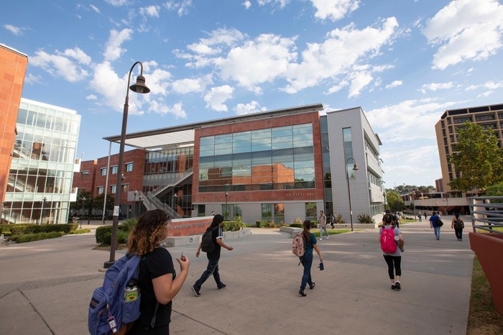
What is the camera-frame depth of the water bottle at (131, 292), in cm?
202.4
